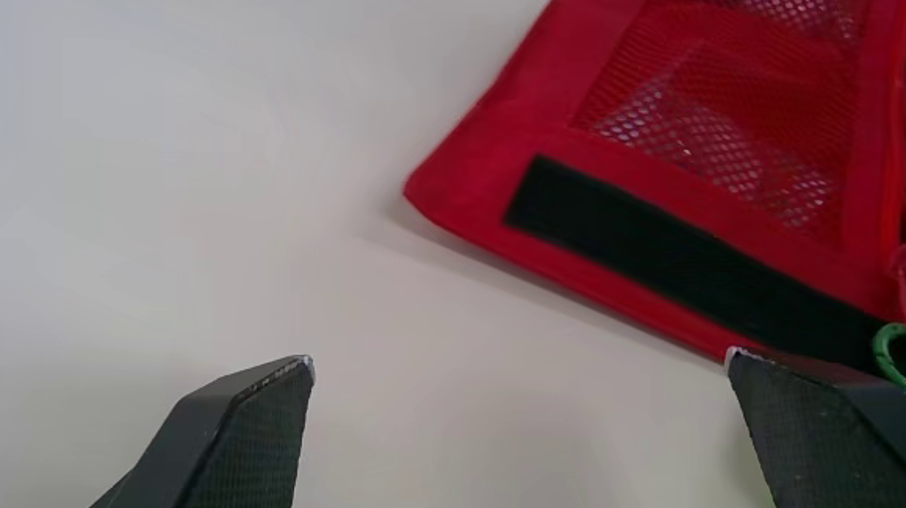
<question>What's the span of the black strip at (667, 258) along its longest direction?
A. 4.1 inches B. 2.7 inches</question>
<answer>A</answer>
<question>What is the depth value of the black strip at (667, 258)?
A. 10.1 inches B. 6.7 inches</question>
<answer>B</answer>
